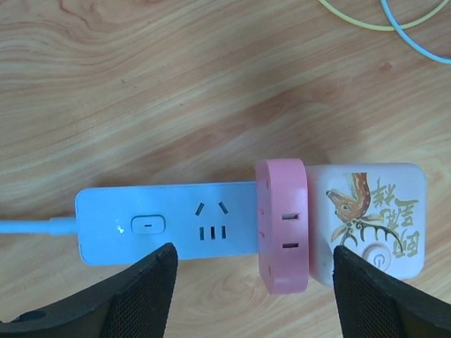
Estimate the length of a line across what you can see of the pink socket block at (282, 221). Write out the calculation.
Real span ≈ 6.1 cm
Endpoints: (281, 159), (285, 293)
Span in the image = √((285 - 281)² + (293 - 159)²) = 134 px
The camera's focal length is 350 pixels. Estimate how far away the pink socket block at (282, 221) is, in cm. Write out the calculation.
Depth = focal length × real span / span in the image = 350 × 6.1 / 134 = 15.9 cm
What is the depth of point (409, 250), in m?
0.162
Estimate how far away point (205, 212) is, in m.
0.199
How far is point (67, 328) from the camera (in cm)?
6.7
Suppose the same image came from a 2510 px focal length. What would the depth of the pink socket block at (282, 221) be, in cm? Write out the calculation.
Depth = focal length × real span / span in the image = 2510 × 6.1 / 134 = 114.3 cm
